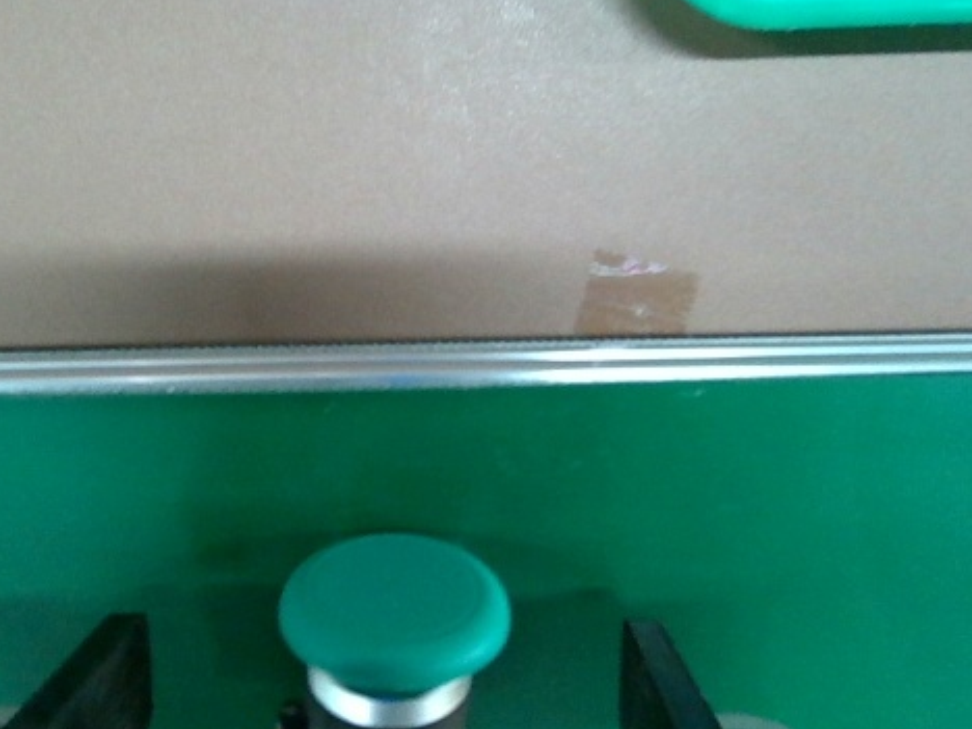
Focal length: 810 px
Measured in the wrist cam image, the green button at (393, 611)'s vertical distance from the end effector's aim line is 2 cm up.
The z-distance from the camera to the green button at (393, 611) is 13 cm.
